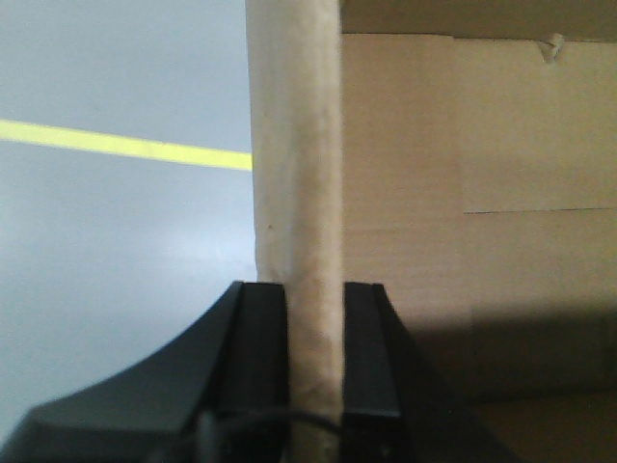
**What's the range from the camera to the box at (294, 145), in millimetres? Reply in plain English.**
The box at (294, 145) appears at a camera distance of 85 millimetres.

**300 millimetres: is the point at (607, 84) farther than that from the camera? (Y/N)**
Y

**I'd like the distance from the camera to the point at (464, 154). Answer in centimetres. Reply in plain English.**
The point at (464, 154) is at a depth of 32.9 centimetres.

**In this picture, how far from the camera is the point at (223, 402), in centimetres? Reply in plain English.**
The point at (223, 402) lies at roughly 7.4 centimetres from the camera.

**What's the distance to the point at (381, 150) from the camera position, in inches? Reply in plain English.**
The range from the camera to the point at (381, 150) is 12.5 inches.

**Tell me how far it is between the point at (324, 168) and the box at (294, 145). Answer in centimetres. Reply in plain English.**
The segment joining the point at (324, 168) and the box at (294, 145) has a length of 0.8 centimetres.

